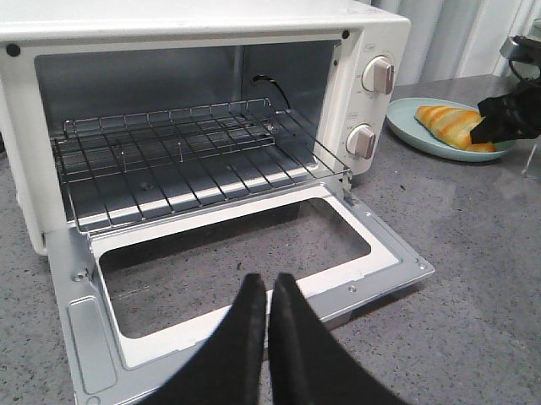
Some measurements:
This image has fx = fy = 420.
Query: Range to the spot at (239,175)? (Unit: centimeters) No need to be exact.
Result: Approx. 45 cm.
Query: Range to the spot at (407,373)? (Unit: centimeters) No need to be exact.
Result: Approx. 31 cm.
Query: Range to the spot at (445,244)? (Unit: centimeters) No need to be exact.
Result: Approx. 45 cm.
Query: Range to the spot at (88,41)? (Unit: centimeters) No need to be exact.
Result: Approx. 27 cm.
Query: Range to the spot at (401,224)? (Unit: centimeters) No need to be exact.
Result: Approx. 47 cm.
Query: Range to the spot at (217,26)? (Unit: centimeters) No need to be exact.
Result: Approx. 31 cm.
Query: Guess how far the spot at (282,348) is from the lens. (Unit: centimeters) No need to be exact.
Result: Approx. 8 cm.
